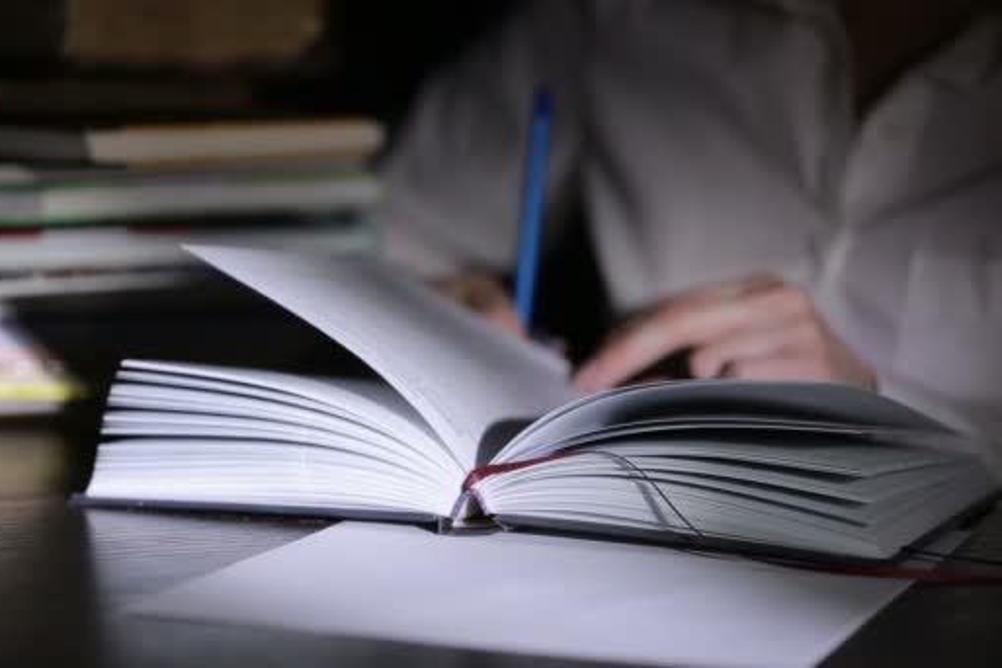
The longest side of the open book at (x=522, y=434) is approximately 260 mm.
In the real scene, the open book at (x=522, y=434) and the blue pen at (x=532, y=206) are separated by 350 mm, point to point.
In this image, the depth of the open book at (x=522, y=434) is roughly 555 mm.
